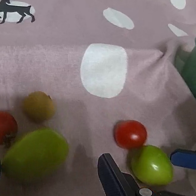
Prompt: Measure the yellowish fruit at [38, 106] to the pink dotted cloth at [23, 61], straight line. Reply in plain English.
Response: 5.2 centimetres or so.

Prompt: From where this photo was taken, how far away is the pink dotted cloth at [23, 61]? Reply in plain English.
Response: I'd estimate 16.1 centimetres.

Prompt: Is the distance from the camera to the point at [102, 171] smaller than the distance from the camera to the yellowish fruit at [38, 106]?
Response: yes

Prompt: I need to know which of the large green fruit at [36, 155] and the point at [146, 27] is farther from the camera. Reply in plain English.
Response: The more distant is the point at [146, 27].

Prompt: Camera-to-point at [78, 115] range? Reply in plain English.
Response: Maybe 17.8 centimetres.

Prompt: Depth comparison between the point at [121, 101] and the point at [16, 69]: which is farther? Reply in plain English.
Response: The point at [121, 101] sits farther back.

